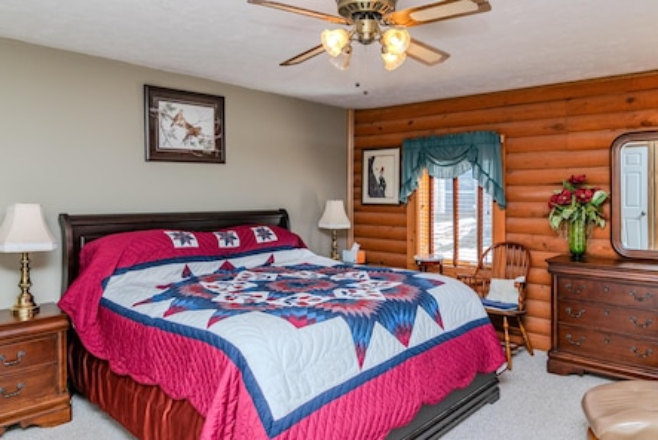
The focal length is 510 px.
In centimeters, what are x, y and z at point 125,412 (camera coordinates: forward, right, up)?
(288, -115, -109)

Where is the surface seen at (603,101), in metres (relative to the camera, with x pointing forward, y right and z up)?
(4.27, 2.33, 0.99)

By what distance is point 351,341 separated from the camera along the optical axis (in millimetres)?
2429

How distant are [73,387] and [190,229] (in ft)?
4.85

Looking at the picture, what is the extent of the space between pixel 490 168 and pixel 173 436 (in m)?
3.66

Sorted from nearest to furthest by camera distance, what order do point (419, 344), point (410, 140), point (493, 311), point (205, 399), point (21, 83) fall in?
point (205, 399) → point (419, 344) → point (21, 83) → point (493, 311) → point (410, 140)

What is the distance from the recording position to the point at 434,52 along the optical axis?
2693 mm

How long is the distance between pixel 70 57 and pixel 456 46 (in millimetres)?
2737

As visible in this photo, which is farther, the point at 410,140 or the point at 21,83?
the point at 410,140

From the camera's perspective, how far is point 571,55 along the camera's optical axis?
145 inches

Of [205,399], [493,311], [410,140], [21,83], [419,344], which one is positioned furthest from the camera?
[410,140]

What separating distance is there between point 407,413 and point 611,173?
291 cm

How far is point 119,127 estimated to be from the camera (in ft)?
13.3

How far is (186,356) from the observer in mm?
2399

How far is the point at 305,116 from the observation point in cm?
557

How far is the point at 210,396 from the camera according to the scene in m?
2.20

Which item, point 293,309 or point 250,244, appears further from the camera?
point 250,244

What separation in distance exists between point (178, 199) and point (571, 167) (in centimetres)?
344

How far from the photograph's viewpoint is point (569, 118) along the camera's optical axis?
14.6ft

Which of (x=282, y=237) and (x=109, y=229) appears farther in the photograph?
(x=282, y=237)

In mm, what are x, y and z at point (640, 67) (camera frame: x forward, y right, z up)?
(3937, 2433, 1182)

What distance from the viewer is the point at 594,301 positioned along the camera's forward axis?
3.82 m

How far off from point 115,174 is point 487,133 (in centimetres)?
333
